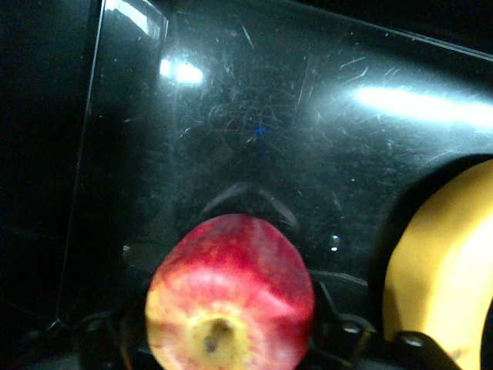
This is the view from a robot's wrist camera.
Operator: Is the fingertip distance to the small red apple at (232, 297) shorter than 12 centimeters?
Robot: Yes
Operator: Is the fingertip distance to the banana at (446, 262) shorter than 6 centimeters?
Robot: No
